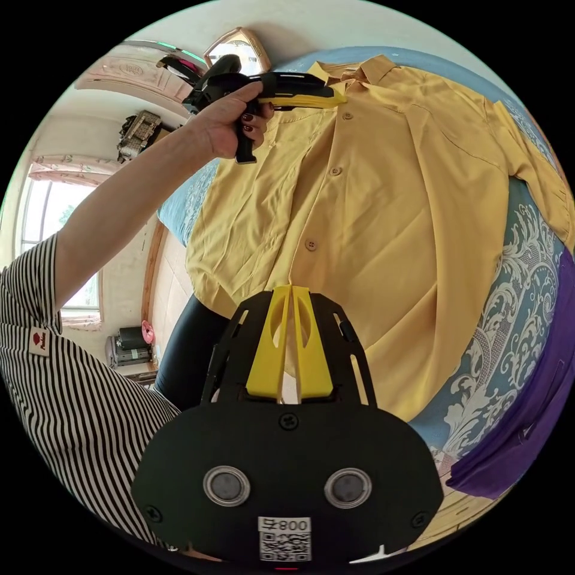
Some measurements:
Q1. Of point (378, 317) and point (333, 251), is the latter farther from the camera? Answer yes or no.
A1. Yes.

Q2. Is the gap between the camera and point (241, 236) smaller than 6.1 inches? Answer yes or no.
A2. No.

Q3. Range to point (318, 168)? Use inches.
A3. 8.7

